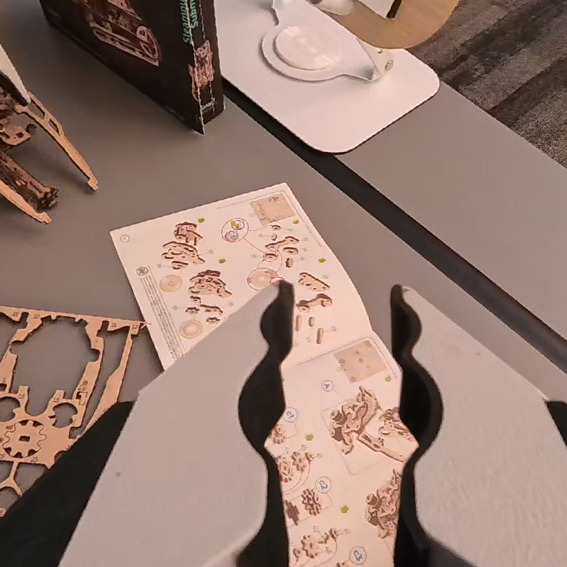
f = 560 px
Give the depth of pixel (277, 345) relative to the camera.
11.7 cm
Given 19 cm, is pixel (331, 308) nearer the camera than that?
no
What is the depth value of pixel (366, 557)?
30.5 cm
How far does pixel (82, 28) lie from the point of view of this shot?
52.4 cm
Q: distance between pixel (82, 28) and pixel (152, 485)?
52.6 cm
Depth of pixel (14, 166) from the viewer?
42.6 cm
